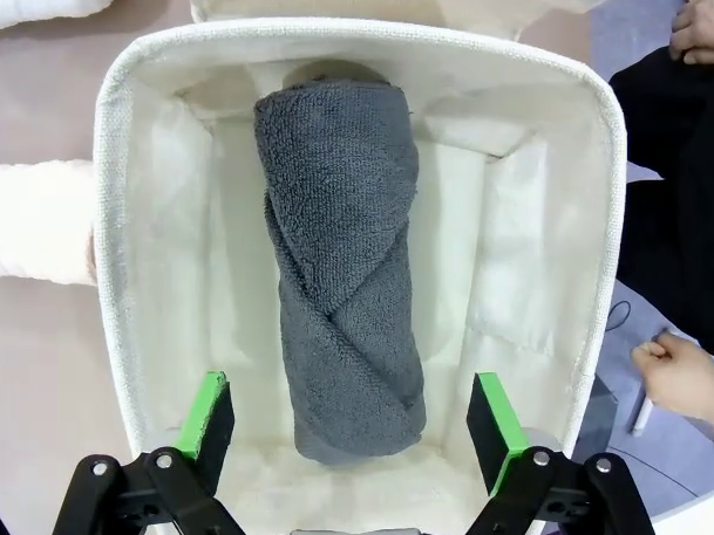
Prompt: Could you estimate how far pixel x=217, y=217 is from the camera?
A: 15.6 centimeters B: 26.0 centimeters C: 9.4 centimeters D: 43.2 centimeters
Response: B

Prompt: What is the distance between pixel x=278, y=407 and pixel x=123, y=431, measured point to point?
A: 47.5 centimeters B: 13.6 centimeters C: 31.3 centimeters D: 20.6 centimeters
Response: B

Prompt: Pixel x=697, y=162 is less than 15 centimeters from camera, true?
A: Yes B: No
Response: B

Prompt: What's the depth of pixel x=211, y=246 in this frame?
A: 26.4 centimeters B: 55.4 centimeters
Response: A

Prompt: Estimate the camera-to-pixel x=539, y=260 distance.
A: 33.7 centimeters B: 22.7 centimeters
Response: B

